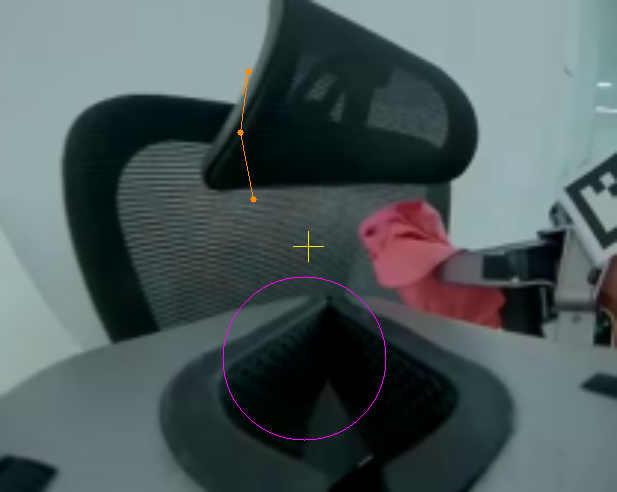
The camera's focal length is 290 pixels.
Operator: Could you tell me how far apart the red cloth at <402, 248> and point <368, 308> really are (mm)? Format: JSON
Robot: {"answer_mm": 167}
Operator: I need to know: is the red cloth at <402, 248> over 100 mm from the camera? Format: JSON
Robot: {"answer": true}
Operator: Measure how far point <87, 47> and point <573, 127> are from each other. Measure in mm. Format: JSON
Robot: {"answer_mm": 1726}
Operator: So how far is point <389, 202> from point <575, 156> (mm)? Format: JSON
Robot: {"answer_mm": 1351}
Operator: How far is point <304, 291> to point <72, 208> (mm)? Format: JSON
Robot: {"answer_mm": 223}
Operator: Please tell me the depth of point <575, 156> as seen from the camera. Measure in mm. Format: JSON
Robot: {"answer_mm": 1022}
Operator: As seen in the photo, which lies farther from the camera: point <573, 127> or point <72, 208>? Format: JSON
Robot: {"answer": "point <573, 127>"}
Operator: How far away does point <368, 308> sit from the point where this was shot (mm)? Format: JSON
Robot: {"answer_mm": 106}
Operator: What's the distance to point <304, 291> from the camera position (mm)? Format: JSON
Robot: {"answer_mm": 316}
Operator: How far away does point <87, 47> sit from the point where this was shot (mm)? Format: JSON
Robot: {"answer_mm": 367}
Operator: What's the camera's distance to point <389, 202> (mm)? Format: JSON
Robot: {"answer_mm": 383}
